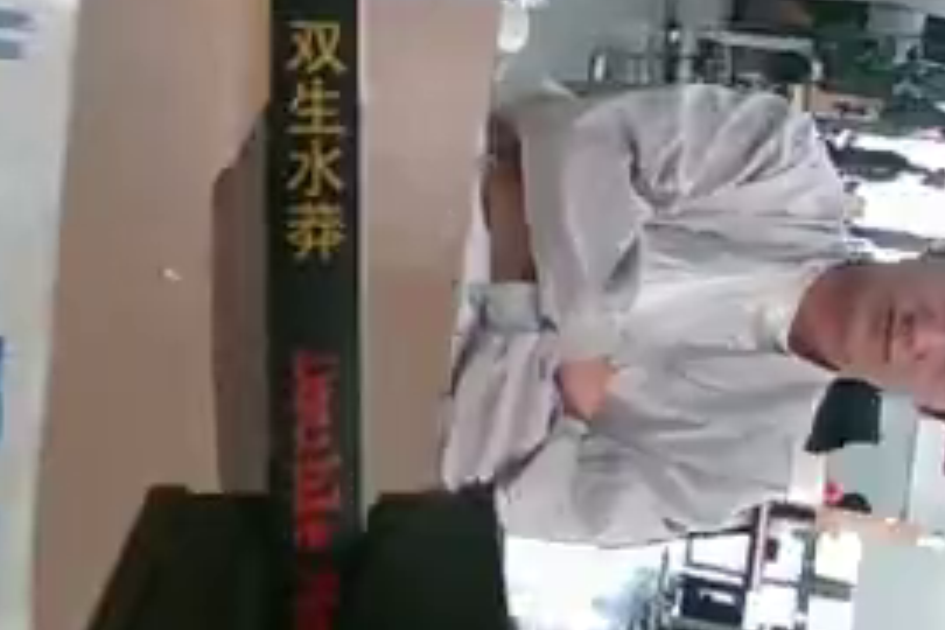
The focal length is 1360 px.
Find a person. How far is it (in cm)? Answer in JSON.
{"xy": [680, 288], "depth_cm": 132.6}
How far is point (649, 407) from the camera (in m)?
1.371
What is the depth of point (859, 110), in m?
6.436
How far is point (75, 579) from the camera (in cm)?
45.1
